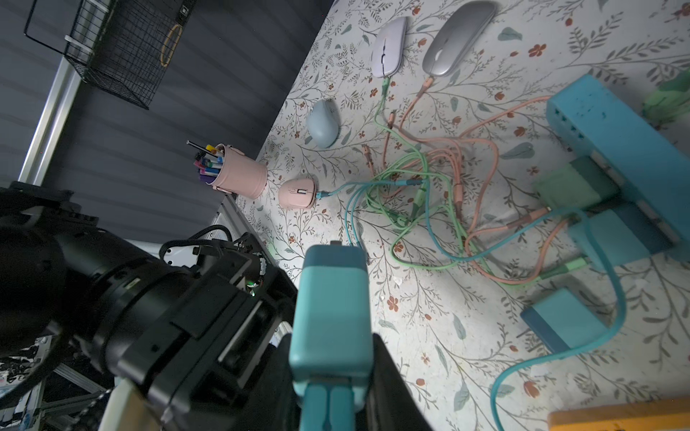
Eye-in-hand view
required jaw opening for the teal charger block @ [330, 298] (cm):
3
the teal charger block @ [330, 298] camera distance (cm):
9
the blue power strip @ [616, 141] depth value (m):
0.20
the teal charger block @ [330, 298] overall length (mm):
52
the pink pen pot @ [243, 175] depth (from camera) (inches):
23
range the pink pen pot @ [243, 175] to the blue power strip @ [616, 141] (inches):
23
